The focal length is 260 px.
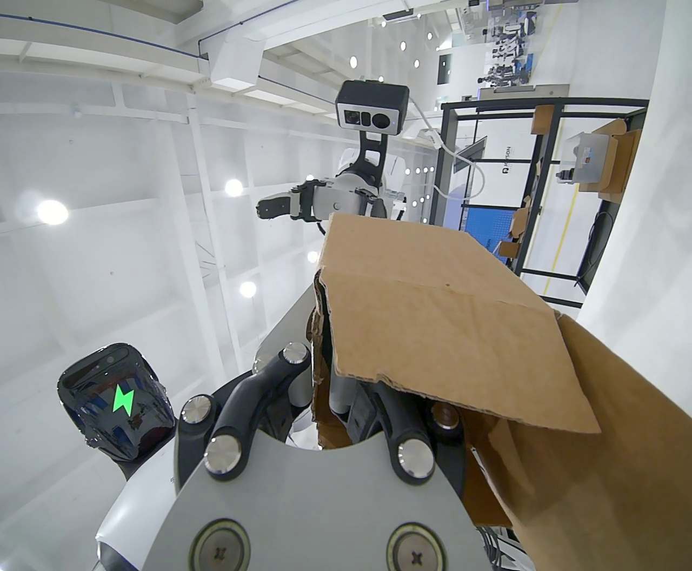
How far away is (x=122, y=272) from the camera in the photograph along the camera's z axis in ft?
9.042

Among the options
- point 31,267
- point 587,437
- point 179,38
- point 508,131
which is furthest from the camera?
point 508,131

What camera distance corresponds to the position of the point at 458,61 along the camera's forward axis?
421.6cm

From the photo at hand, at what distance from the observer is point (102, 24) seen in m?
2.269

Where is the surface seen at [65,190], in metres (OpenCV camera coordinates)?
(-2.430, -0.869, 2.325)

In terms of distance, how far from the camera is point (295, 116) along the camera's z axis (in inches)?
158.49

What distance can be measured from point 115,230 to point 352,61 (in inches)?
163.27

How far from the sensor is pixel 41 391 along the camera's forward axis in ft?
7.868

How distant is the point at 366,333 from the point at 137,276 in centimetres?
349.3

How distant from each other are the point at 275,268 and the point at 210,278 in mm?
1025

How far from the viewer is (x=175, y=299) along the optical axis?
10.482 feet

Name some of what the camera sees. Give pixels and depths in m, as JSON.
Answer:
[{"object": "carton", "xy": [448, 319], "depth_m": 0.081}]

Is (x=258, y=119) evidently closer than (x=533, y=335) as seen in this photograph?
No

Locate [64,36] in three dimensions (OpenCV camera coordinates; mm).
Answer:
(-2056, -1963, 1789)

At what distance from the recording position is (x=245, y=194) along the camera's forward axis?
11.981 feet

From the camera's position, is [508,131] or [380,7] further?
[508,131]

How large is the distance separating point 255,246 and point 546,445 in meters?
4.047

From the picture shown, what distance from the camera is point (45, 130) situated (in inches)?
84.24
